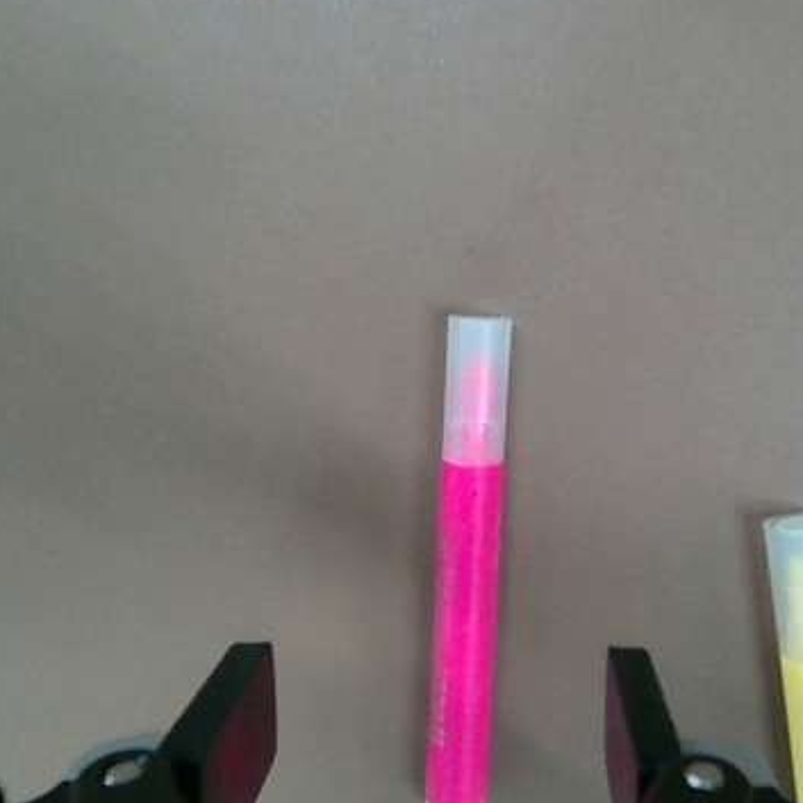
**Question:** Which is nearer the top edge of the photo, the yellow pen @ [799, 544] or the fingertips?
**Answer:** the yellow pen @ [799, 544]

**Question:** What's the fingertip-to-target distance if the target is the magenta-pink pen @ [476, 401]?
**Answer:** 7.0 cm

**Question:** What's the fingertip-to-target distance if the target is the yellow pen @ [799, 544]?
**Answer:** 9.8 cm

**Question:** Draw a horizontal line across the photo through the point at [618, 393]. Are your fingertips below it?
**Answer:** yes

